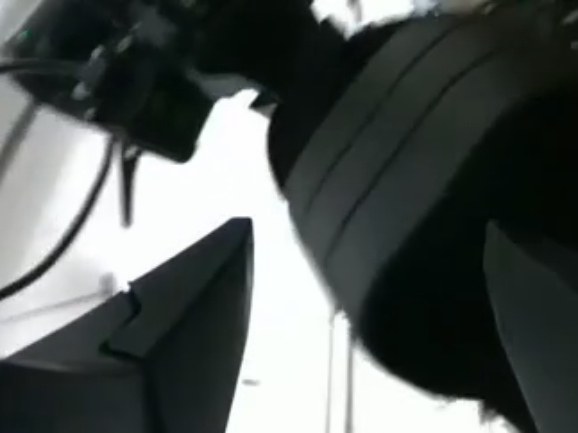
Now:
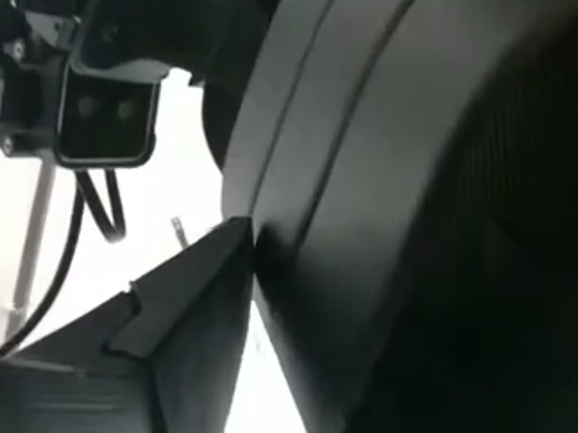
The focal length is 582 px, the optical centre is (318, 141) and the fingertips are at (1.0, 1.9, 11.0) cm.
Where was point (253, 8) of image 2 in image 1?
[337, 63]
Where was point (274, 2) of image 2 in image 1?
[358, 66]
